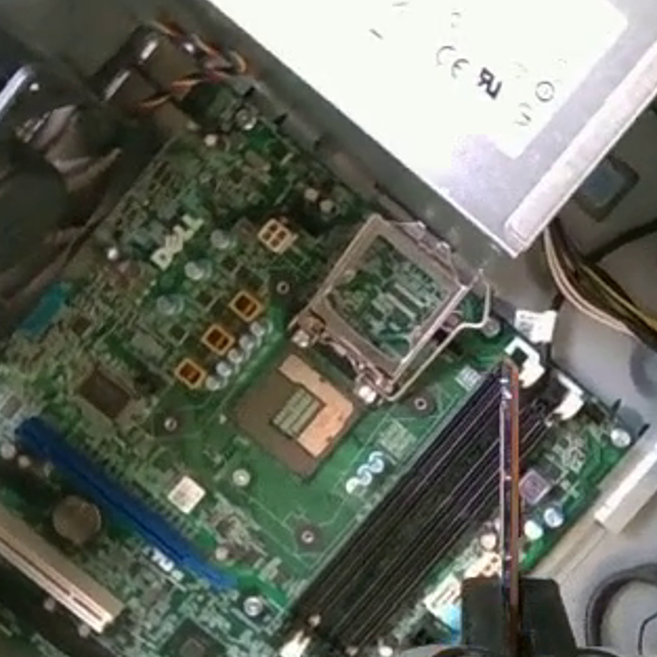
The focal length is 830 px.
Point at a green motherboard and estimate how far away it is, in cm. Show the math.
Location: (160, 389)
Endpoints: (21, 637), (360, 199)
Size in the image = sqrt((360 - 21)^2 + (637 - 199)^2) = 554 px
Actual size: about 24.0 cm
Distance = focal length * actual size / size in the image = 830 * 24.0 / 554 = 36.0 cm
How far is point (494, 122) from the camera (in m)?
0.201
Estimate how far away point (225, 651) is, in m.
0.360
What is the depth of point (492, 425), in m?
0.346
